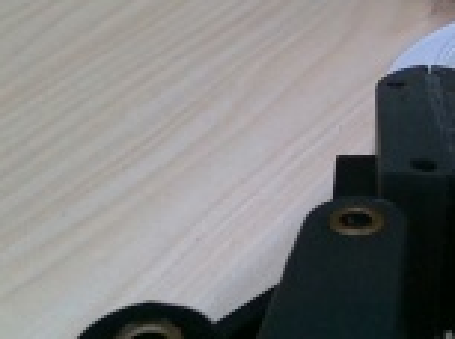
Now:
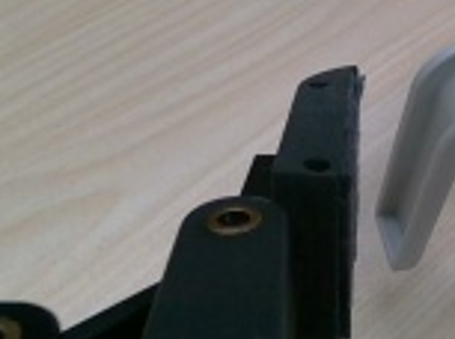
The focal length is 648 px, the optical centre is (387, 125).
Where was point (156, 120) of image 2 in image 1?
[41, 254]
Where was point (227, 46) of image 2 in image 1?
[122, 154]
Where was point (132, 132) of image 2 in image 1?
[14, 271]
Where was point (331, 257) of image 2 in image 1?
on the gripper
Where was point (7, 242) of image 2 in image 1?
out of view
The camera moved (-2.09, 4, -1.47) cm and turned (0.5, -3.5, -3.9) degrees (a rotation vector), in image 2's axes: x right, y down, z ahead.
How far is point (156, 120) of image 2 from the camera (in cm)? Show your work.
In image 1: (41, 254)
Lens distortion: small
Without the rotation = (41, 254) rotated by (-0.5, 3.5, 3.9) degrees = (82, 234)
Disparity in y = 234 - 120 = 114 px
Pixels from centre = 234 - 125 = 109 px
Depth = (focal length * move down - pixels from centre * move ahead) / disparity = (648 * 4 - 109 * (-1.47)) / 114 = (2592 - (-160.23)) / 114 = 2752.23 / 114 = 24.1 cm
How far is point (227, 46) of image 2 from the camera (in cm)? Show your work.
In image 1: (122, 154)
Lens distortion: small
Without the rotation = (122, 154) rotated by (-0.5, 3.5, 3.9) degrees = (166, 143)
Disparity in y = 143 - 46 = 97 px
Pixels from centre = 143 - 125 = 18 px
Depth = (focal length * move down - pixels from centre * move ahead) / disparity = (648 * 4 - 18 * (-1.47)) / 97 = (2592 - (-26.46)) / 97 = 2618.46 / 97 = 27.0 cm
